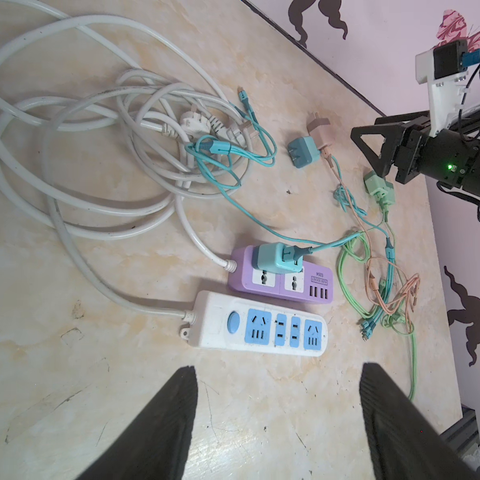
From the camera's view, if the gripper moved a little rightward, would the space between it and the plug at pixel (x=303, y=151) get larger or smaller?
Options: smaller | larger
smaller
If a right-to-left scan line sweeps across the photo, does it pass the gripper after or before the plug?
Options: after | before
after
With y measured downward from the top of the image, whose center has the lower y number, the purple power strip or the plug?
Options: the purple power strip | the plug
the plug
